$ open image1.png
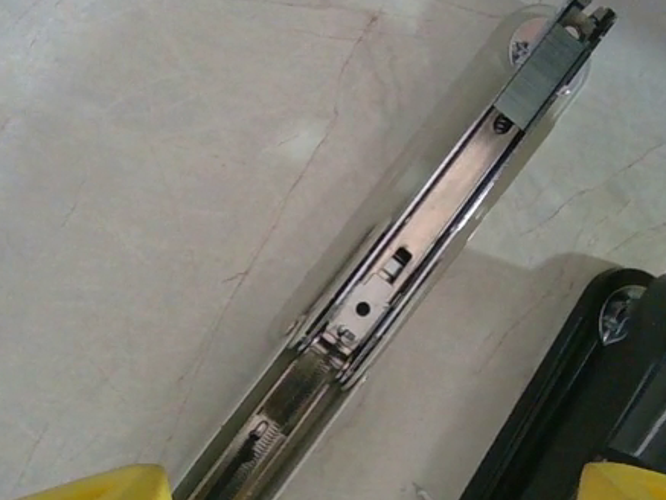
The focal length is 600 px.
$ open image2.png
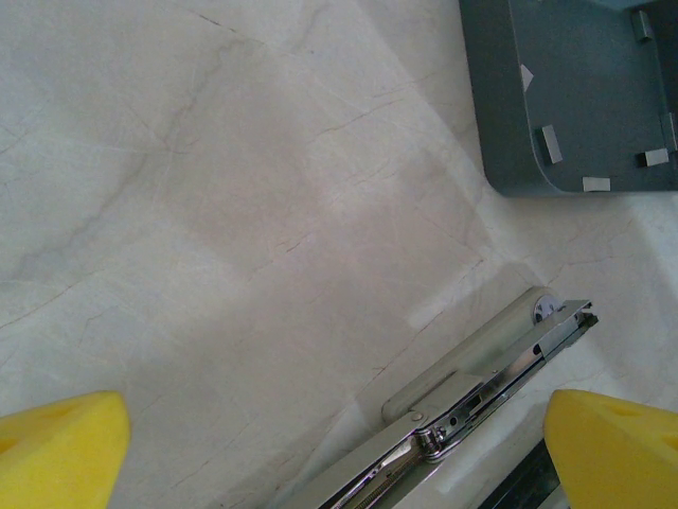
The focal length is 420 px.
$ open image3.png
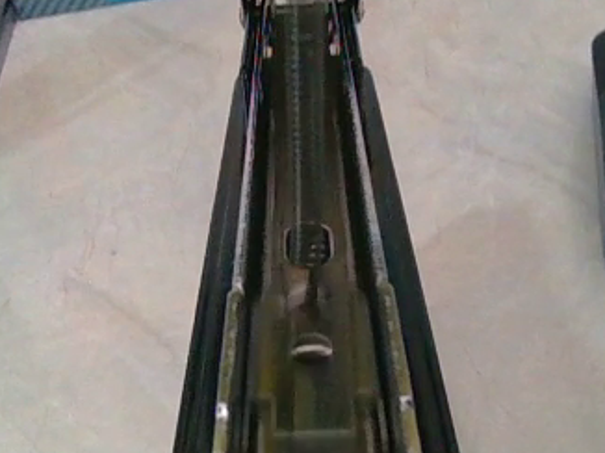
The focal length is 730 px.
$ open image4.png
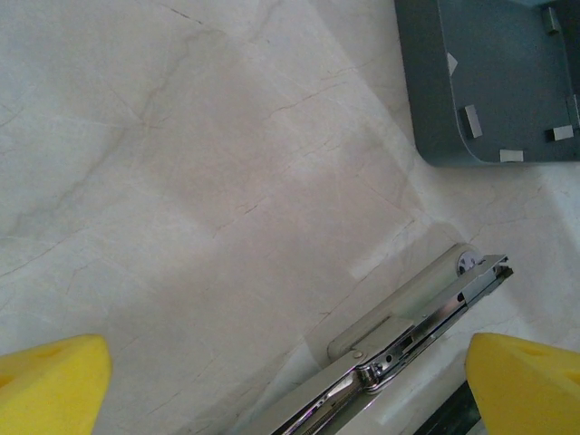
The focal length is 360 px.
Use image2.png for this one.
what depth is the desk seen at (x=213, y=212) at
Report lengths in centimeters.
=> 18.8 cm
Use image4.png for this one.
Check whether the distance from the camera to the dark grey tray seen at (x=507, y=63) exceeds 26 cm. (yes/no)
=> yes
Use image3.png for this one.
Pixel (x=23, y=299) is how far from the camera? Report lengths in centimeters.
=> 37.7 cm
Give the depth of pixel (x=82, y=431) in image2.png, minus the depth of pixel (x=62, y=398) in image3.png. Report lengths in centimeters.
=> -25.1 cm
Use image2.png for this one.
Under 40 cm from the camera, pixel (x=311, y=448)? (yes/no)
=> yes
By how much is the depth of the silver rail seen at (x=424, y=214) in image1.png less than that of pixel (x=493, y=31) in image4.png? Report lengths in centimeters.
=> 16.2 cm
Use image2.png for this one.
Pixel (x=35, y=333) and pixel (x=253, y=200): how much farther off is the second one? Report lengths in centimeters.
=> 4.4 cm
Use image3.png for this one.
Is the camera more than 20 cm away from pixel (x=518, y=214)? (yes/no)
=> yes
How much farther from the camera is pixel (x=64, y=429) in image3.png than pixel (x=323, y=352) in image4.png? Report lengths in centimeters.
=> 10.2 cm
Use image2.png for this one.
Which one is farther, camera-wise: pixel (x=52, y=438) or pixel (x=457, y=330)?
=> pixel (x=457, y=330)
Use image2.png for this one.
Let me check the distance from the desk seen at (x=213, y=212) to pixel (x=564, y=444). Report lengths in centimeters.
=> 15.6 cm
